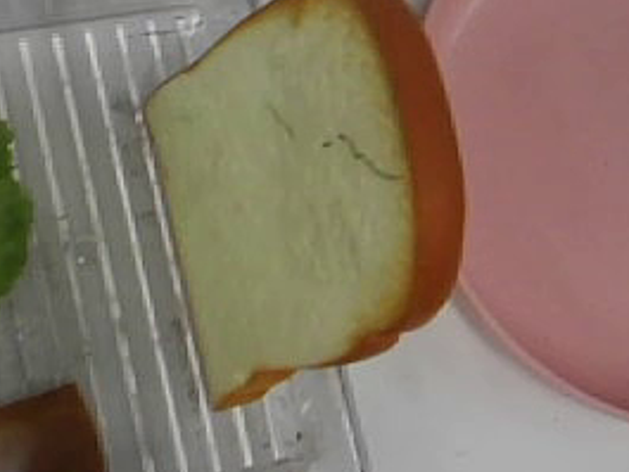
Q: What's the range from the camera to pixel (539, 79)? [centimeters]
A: 44.8 cm.
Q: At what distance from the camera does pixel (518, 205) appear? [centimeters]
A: 43.6 cm.
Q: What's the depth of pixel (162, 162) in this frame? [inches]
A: 15.7 in.
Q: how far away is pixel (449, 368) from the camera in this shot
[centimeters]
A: 42.2 cm.
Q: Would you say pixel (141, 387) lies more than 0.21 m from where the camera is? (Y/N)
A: Y.
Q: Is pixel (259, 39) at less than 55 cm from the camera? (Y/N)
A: Y.
